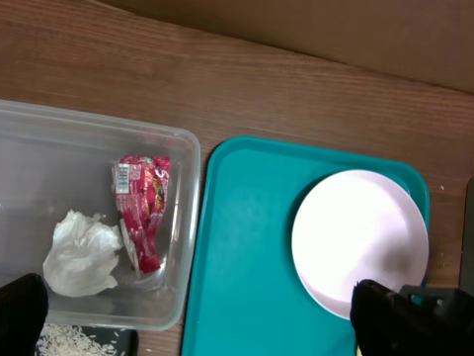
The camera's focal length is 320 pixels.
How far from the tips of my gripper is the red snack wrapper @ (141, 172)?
About 28.8 centimetres straight-line.

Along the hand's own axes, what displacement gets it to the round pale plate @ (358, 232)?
Move 21.1 centimetres right, 18.0 centimetres down and 28.0 centimetres forward.

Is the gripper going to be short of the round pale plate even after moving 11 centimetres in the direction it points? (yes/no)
yes

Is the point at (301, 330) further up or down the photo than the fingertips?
In the photo, the point at (301, 330) appears further down.

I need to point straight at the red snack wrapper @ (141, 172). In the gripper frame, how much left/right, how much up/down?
Move 6.8 centimetres left and 8.5 centimetres down.

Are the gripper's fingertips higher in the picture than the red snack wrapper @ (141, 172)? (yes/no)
No.

